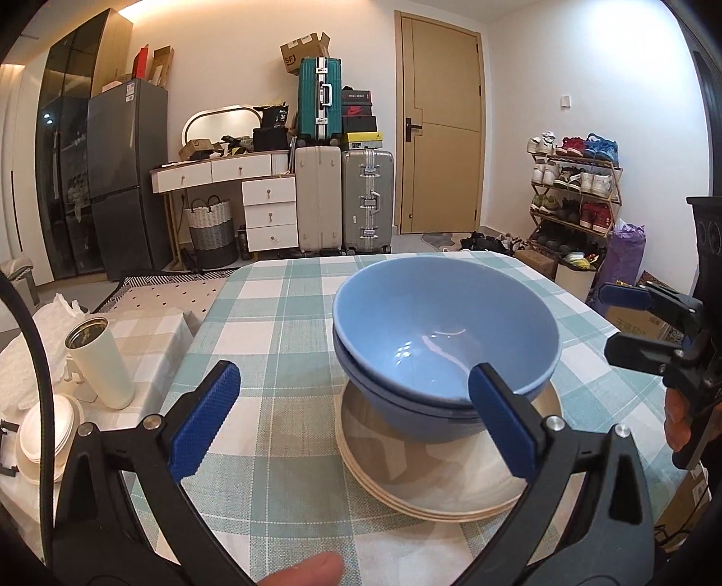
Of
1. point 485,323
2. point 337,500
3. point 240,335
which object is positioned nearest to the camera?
point 337,500

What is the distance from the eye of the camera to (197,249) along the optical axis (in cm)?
214.2

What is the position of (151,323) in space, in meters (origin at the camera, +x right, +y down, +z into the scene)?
(-0.559, 0.106, 0.602)

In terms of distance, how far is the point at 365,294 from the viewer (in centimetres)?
28.4

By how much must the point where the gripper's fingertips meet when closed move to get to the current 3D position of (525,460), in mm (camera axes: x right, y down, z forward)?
(52, 18, -72)

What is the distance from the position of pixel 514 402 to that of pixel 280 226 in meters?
2.309

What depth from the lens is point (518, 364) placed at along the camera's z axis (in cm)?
21.9

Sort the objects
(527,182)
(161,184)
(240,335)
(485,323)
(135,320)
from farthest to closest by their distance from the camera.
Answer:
(527,182), (161,184), (135,320), (240,335), (485,323)

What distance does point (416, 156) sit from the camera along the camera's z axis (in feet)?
9.305

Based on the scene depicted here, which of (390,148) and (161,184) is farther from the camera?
(390,148)

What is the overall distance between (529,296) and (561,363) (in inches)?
8.77

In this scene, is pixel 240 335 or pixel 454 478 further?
pixel 240 335

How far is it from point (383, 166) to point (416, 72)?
152.2 centimetres

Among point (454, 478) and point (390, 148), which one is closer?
point (454, 478)

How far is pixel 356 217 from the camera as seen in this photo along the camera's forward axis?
2315 millimetres

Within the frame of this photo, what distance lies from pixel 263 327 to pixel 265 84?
8.946 ft

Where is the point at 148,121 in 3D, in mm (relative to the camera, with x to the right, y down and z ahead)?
(-1788, -1419, 1548)

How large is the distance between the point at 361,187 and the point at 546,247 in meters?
1.751

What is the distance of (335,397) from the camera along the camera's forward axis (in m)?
0.320

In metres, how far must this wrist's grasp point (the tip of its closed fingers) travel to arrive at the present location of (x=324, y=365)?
0.257

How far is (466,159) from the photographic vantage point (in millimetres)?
2958

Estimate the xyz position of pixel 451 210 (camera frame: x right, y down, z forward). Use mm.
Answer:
(1194, -927, 3184)

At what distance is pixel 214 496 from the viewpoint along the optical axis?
18.1 centimetres

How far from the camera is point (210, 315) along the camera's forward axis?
0.481 m

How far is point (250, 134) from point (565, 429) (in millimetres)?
2713

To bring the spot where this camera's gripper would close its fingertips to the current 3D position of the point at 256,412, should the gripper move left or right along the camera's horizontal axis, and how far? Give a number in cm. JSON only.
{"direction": "left", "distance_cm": 11.6}

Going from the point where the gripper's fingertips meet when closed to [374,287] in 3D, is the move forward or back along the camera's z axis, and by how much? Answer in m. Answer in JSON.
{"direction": "forward", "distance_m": 0.162}
